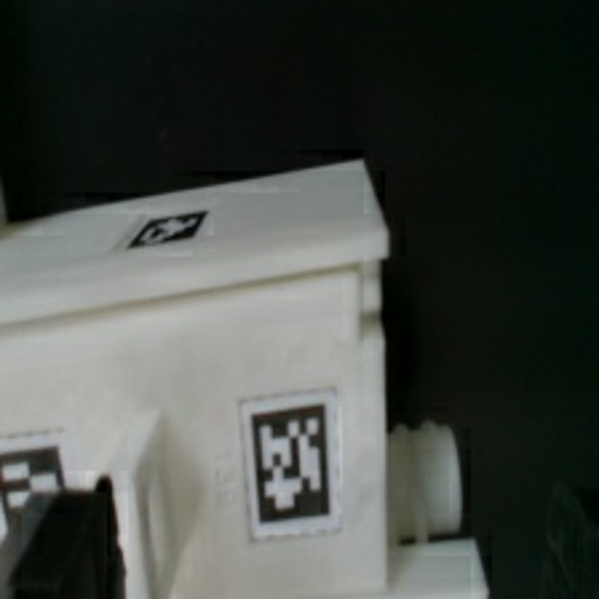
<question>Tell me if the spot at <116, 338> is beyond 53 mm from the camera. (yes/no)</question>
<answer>yes</answer>
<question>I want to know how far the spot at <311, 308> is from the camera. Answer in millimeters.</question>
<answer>approximately 106 mm</answer>
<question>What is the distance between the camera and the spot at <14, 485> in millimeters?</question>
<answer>approximately 119 mm</answer>
